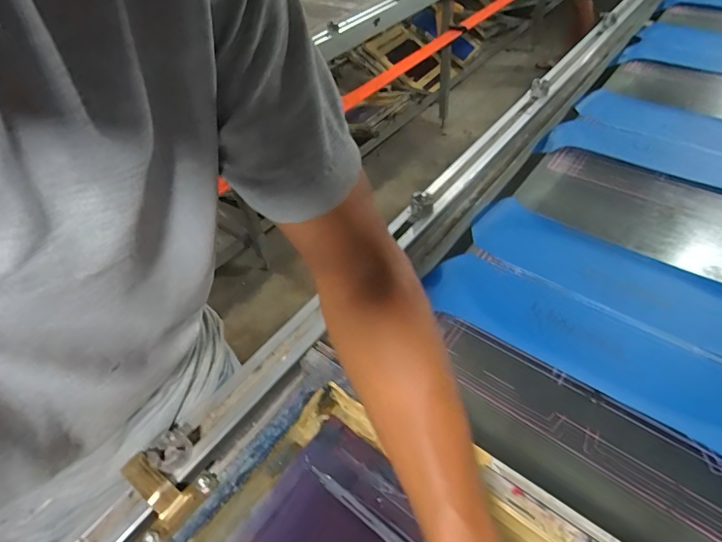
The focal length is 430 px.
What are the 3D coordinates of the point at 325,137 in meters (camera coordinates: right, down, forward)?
(-0.020, -0.079, 0.248)

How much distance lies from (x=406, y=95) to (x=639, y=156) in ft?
4.503

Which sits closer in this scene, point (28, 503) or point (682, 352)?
point (28, 503)

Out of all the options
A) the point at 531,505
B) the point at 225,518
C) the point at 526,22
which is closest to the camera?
the point at 531,505

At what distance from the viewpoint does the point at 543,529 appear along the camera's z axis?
420 mm

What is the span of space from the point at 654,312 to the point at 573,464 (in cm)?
25.2

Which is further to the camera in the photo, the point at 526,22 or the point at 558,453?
the point at 526,22

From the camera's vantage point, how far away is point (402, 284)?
316mm

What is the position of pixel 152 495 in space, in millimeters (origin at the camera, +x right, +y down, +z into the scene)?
(-211, 226, 459)

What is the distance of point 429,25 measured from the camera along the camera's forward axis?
91.09 inches

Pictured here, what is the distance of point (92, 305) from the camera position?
0.247 metres

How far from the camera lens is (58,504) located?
451mm

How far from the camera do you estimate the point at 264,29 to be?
0.694ft

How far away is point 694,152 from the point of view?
818 mm

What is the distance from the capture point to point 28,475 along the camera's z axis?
32.1 centimetres

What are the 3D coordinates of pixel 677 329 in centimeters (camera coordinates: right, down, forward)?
(42.4, 7.6, 57.0)

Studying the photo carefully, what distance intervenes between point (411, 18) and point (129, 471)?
99.93 inches

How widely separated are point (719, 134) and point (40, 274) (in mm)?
1098

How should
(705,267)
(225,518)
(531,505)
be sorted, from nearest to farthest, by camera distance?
(531,505) < (225,518) < (705,267)

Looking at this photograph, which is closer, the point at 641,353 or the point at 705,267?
the point at 641,353

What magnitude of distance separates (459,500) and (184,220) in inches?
9.62

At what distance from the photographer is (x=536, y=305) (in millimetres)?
609

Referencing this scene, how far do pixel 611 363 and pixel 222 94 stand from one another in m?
0.546
